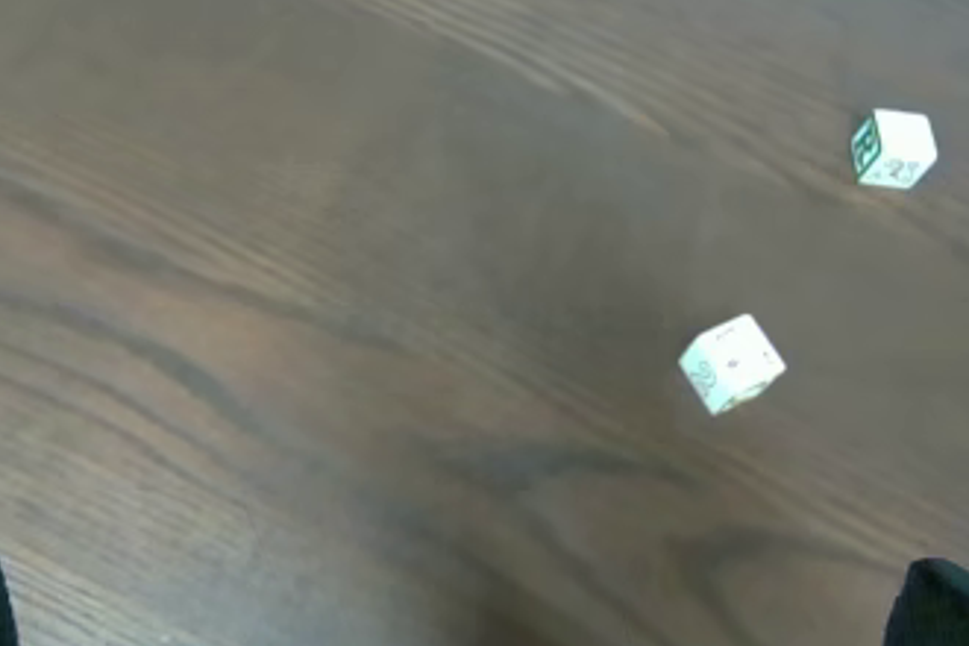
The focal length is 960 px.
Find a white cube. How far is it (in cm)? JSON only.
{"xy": [894, 145], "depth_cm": 50.0}
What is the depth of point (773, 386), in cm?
45.3
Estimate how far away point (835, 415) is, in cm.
44.8
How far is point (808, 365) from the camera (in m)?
0.460
